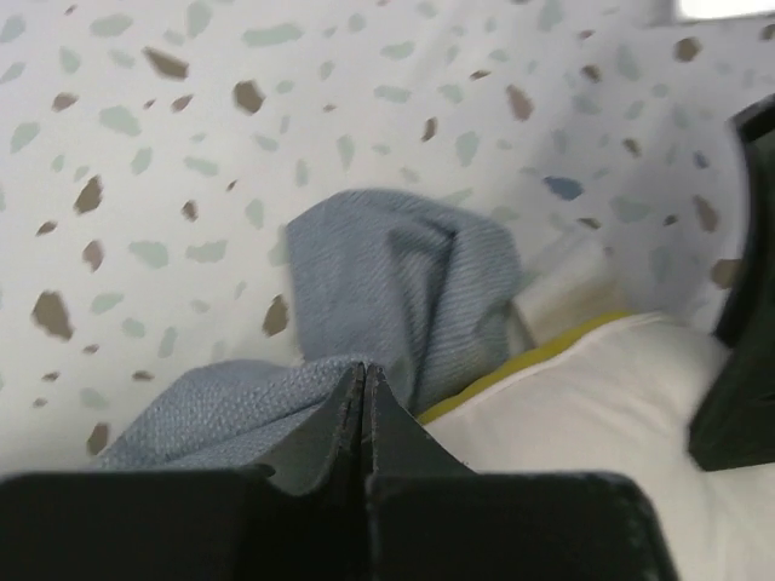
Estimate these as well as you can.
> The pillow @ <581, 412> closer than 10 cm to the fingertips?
Yes
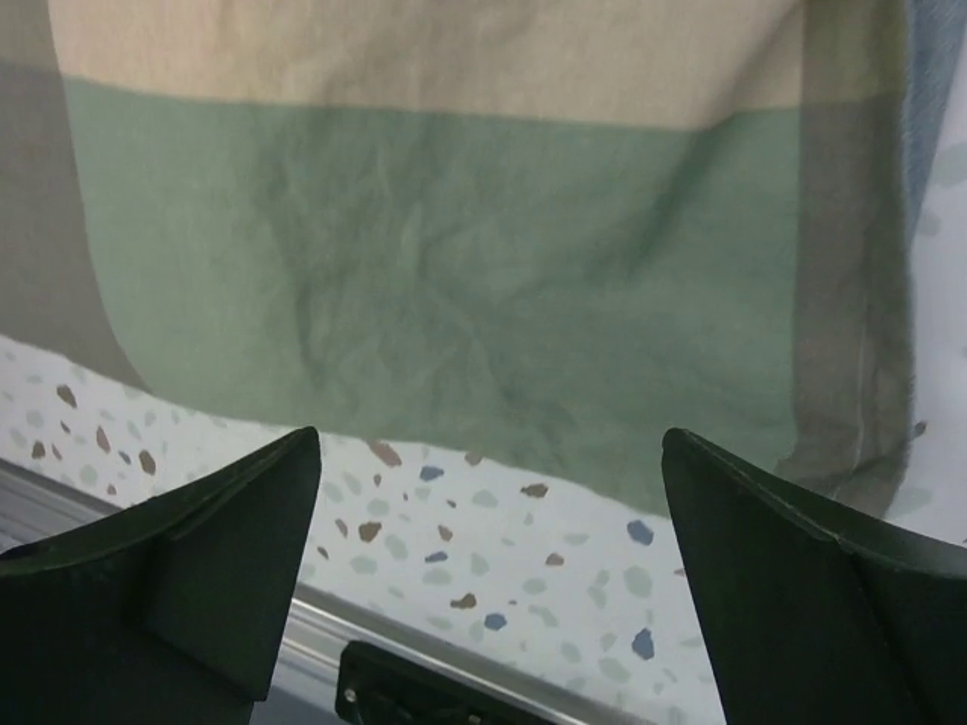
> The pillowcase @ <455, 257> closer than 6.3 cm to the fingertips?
No
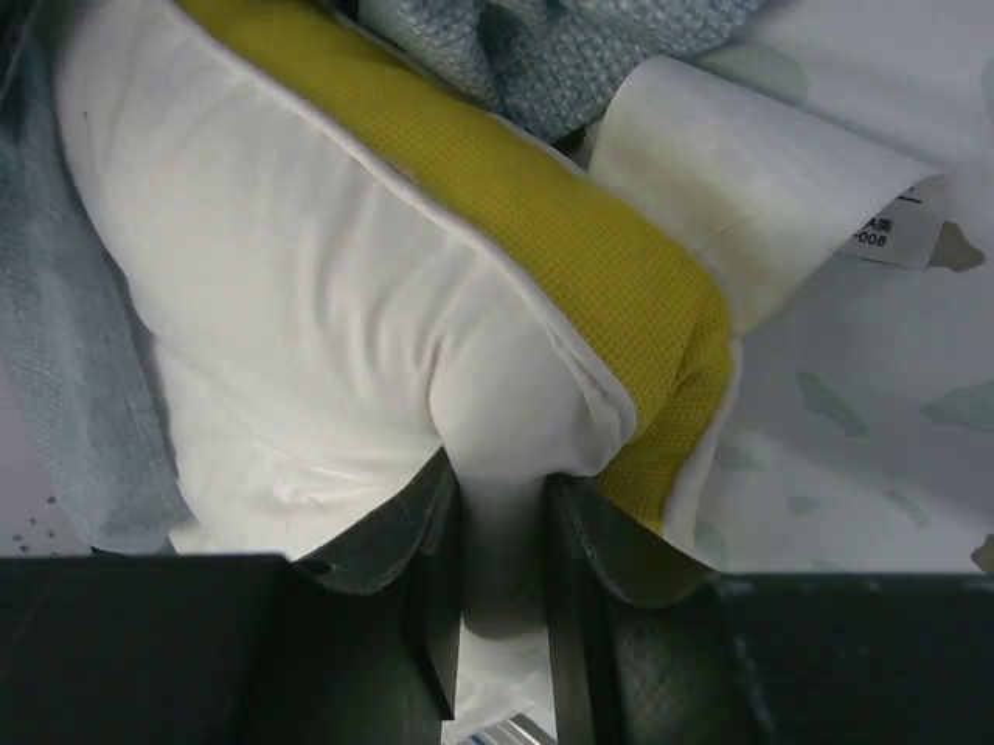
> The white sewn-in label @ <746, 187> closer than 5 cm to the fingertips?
No
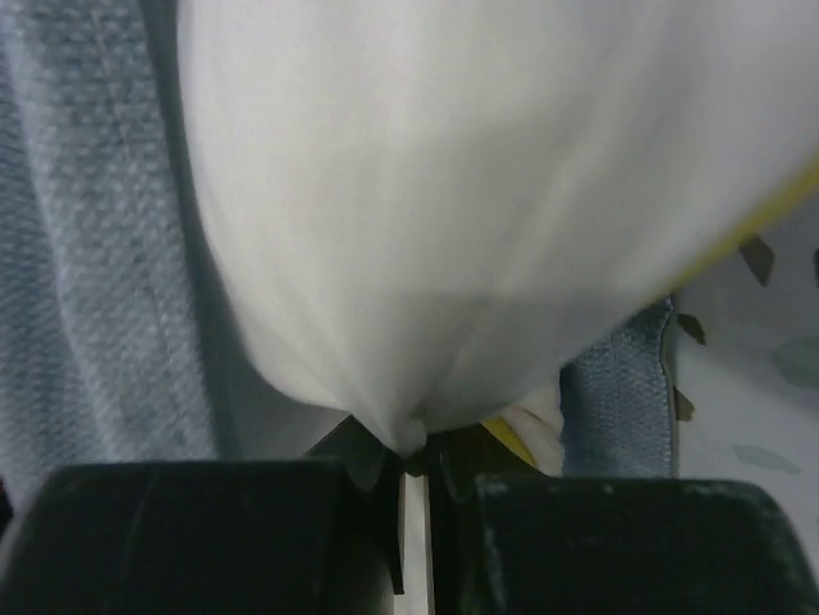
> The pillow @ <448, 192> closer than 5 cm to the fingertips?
No
